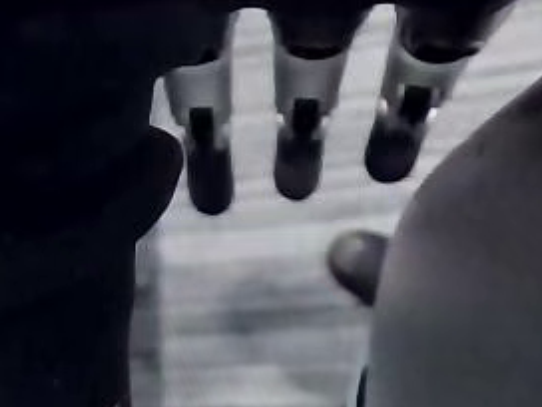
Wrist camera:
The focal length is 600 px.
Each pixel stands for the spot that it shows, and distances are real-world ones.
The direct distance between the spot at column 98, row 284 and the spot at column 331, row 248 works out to 53.8 centimetres.
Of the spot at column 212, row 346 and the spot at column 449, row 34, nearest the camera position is the spot at column 449, row 34.
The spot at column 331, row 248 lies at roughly 59.4 centimetres from the camera.
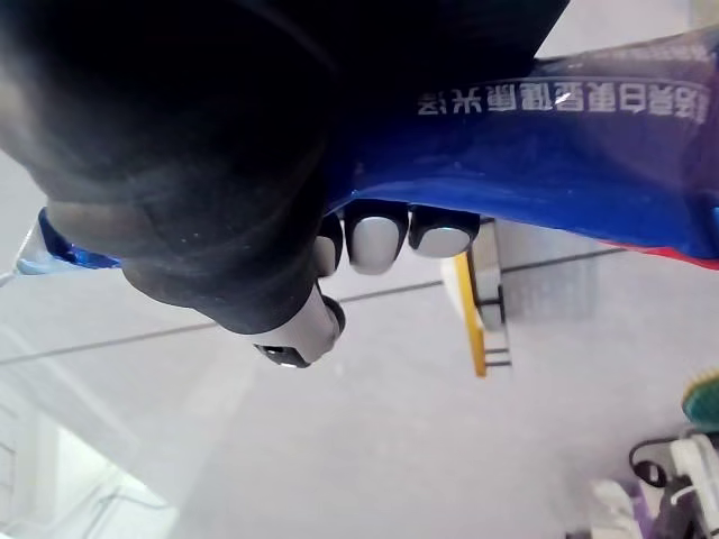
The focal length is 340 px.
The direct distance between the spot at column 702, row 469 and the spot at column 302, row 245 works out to 83.4 centimetres.
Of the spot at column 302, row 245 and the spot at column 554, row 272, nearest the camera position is the spot at column 302, row 245.
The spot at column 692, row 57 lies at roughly 6.9 centimetres from the camera.
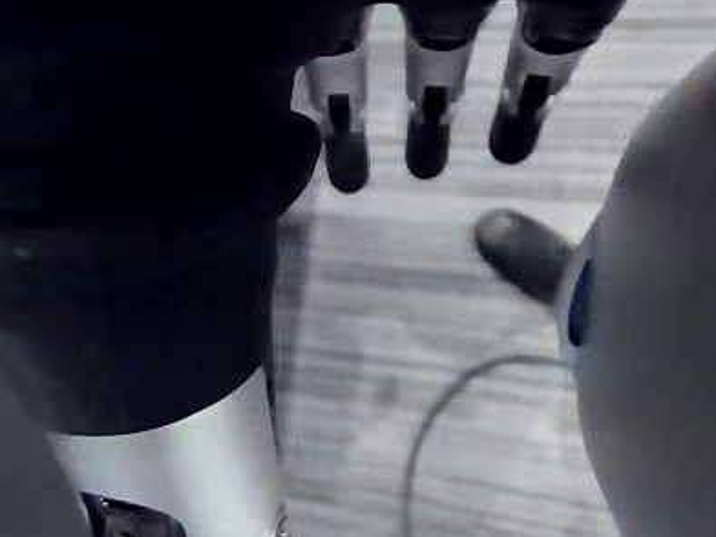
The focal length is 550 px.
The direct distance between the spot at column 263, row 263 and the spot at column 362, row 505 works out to 58.4 centimetres.
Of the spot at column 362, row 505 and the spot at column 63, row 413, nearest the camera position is the spot at column 63, row 413.
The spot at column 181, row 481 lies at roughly 7.3 centimetres from the camera.
